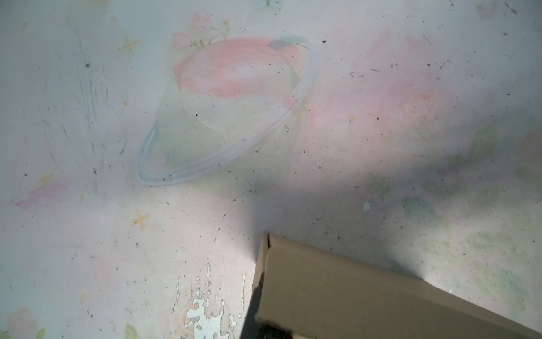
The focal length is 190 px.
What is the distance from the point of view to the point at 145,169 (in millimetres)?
251

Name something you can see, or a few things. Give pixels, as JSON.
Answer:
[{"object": "box panel", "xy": [337, 290]}]

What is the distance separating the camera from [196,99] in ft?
0.834

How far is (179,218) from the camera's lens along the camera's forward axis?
246 mm

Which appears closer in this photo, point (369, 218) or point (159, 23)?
point (369, 218)

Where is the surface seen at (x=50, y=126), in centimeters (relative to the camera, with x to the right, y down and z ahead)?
(-28.7, -7.5, 25.7)

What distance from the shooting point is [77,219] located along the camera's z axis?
0.250 m

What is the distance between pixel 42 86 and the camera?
260 millimetres

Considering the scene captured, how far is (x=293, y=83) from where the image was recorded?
0.253 meters

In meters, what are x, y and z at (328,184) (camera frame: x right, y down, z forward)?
(0.083, 0.000, 0.244)

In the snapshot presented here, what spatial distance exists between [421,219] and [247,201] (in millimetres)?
221

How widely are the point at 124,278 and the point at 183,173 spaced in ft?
0.477

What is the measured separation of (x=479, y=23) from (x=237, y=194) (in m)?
0.382

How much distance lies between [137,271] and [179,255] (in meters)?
0.057

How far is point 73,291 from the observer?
0.245 meters

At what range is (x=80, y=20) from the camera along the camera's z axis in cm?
26.4

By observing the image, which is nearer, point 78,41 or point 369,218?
point 369,218
